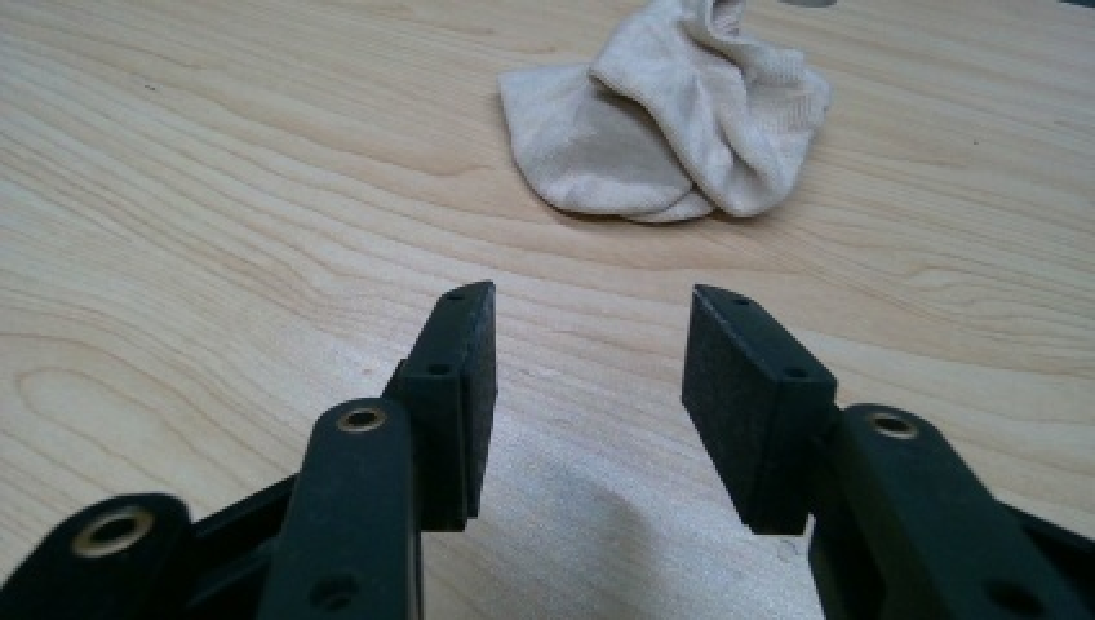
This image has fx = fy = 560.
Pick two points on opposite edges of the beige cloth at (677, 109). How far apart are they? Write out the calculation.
True size ≈ 11.3 cm
Endpoints: (507, 121), (827, 99)
Size in pixels = sqrt((827 - 507)^2 + (121 - 99)^2) = 321 px
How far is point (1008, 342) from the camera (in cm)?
16.3
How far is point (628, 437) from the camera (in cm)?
13.4
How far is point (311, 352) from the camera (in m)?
0.144
